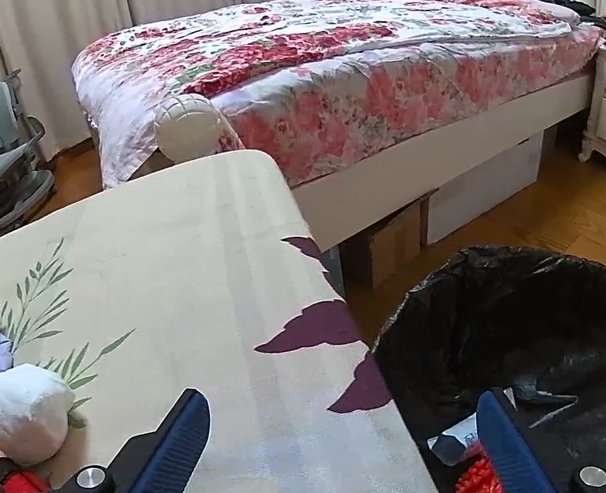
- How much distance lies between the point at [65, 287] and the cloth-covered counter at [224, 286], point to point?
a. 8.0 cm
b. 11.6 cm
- b. 11.6 cm
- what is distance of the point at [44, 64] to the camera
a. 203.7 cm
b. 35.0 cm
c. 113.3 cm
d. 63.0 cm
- a. 203.7 cm
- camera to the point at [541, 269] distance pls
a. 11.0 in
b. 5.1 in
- a. 11.0 in
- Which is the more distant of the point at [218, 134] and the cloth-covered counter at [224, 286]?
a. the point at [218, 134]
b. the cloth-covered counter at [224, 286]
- a. the point at [218, 134]
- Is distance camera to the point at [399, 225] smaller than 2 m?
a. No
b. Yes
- b. Yes
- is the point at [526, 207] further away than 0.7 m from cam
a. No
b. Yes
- b. Yes
